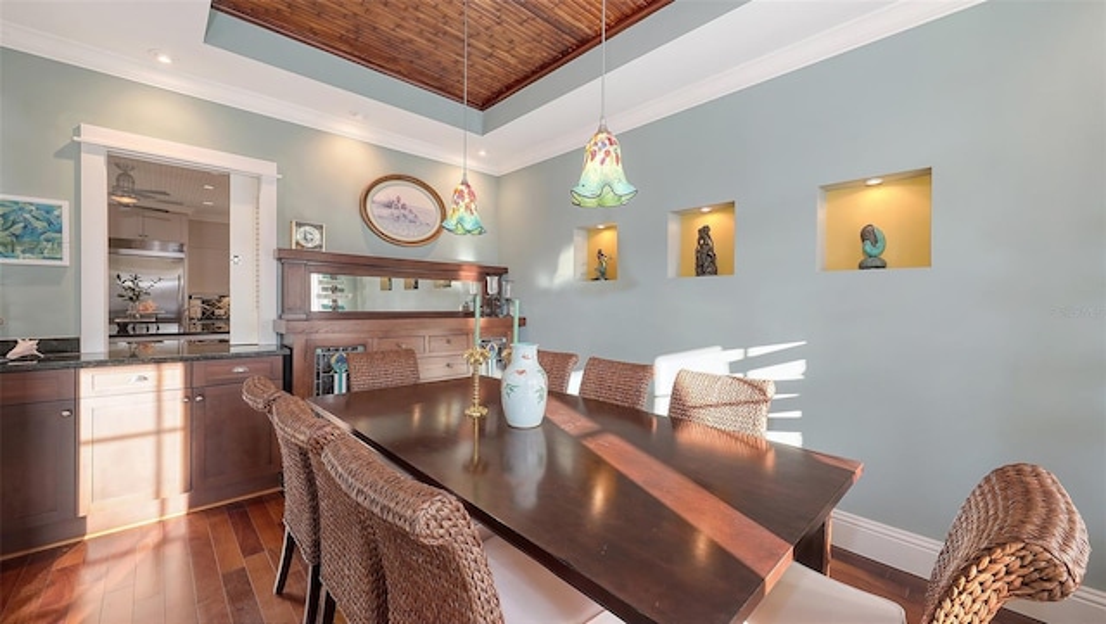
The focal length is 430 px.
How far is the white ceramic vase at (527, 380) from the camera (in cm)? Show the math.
Edges: (524, 342), (524, 429)
Actual span ≈ 33.5 cm
Apparent span = 429 − 342 = 87 px
Depth = focal length × actual span / apparent span = 430 × 33.5 / 87 = 165.6 cm
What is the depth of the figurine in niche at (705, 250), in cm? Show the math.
Edges: (706, 224), (706, 275)
Actual span ≈ 35.2 cm
Apparent span = 275 − 224 = 51 px
Depth = focal length × actual span / apparent span = 430 × 35.2 / 51 = 296.8 cm
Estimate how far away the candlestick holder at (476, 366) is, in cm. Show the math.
Edges: (477, 346), (476, 418)
Actual span ≈ 30.6 cm
Apparent span = √((477 − 476)² + (418 − 346)²) = 72 px
Depth = focal length × actual span / apparent span = 430 × 30.6 / 72 = 182.8 cm
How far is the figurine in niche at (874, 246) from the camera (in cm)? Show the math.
Edges: (873, 224), (872, 269)
Actual span ≈ 24.0 cm
Apparent span = √((873 − 872)² + (269 − 224)²) = 45 px
Depth = focal length × actual span / apparent span = 430 × 24.0 / 45 = 229.3 cm
